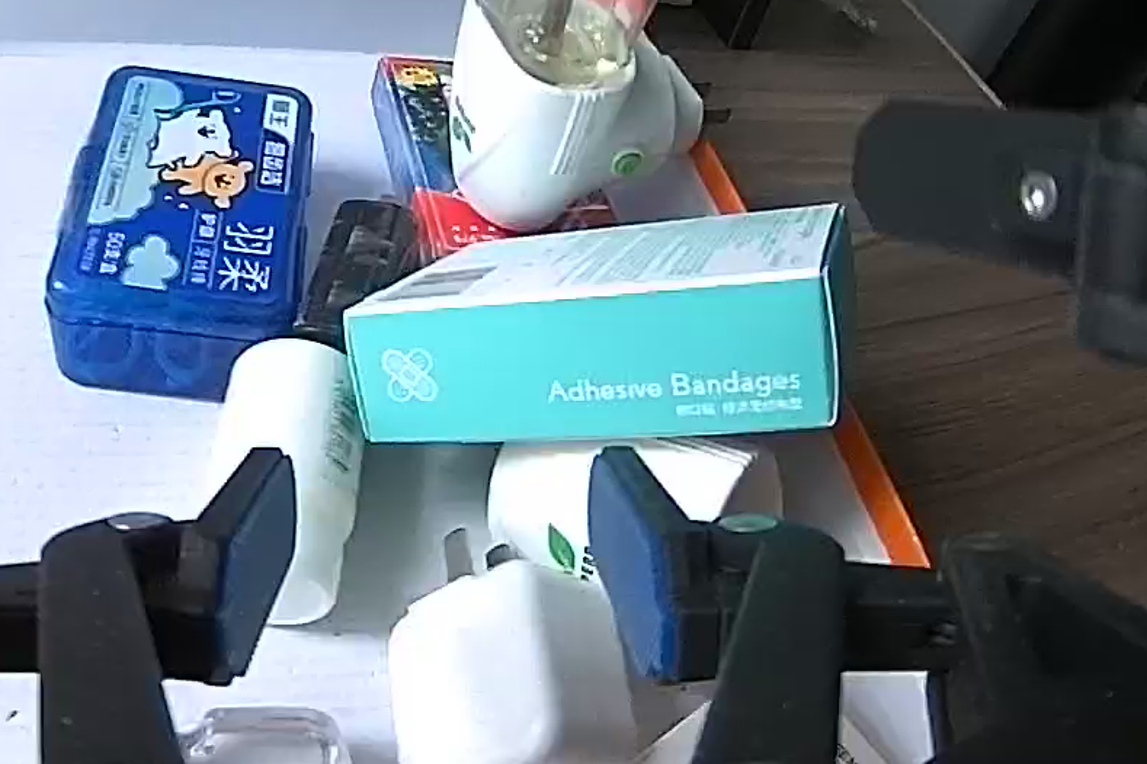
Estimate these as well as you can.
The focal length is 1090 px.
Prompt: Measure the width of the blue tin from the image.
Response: About 5.8cm.

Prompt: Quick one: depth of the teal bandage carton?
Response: About 19.7cm.

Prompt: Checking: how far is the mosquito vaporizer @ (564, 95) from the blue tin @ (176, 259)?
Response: About 9.9cm.

